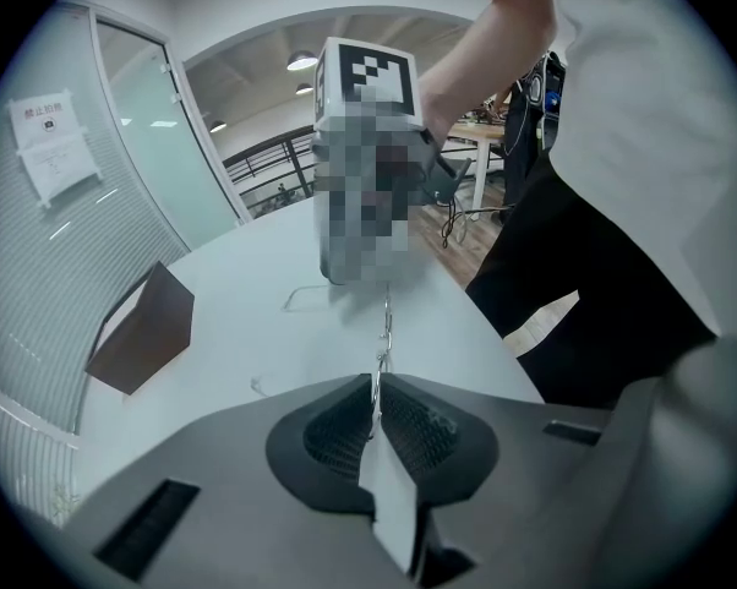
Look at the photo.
[request] Which is further off, the surface at (x=443, y=257) or the surface at (x=339, y=132)? Use a full sentence.
[reply] Comparing the surface at (x=339, y=132) and the surface at (x=443, y=257), the more distant object is the surface at (x=443, y=257).
[request] Which is further off, the surface at (x=316, y=274) or the surface at (x=470, y=192)? Use a full sentence.
[reply] Comparing the surface at (x=470, y=192) and the surface at (x=316, y=274), the more distant object is the surface at (x=470, y=192).
[request] Which is further off, the surface at (x=467, y=318) or the surface at (x=283, y=330)? Use a full sentence.
[reply] Comparing the surface at (x=283, y=330) and the surface at (x=467, y=318), the more distant object is the surface at (x=283, y=330).
[request] What is the depth value of the surface at (x=260, y=371)? I need it in metres. Use a full sentence.
[reply] Looking through the camera, the surface at (x=260, y=371) is about 0.171 meters away.
[request] How far off is the surface at (x=283, y=330) from the surface at (x=470, y=192)? I need it in metres. Use a full sentence.
[reply] The surface at (x=470, y=192) and the surface at (x=283, y=330) are 2.261 meters apart.
